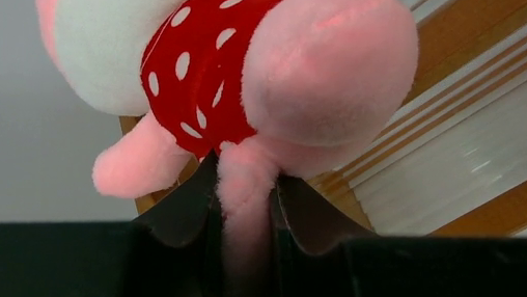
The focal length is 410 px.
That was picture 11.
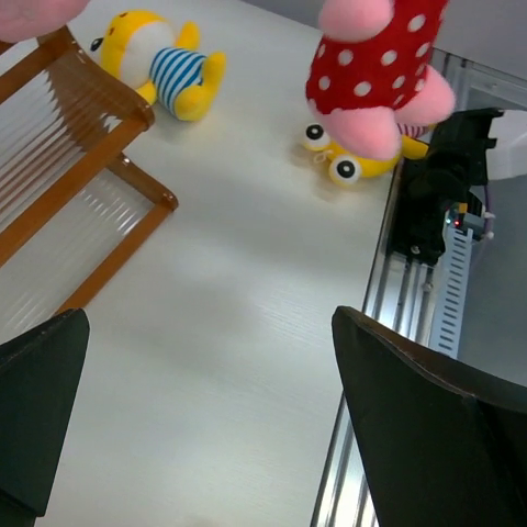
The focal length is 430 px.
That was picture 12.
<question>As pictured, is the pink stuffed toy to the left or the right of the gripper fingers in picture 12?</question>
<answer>left</answer>
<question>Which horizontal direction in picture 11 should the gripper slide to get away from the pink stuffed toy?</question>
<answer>right</answer>
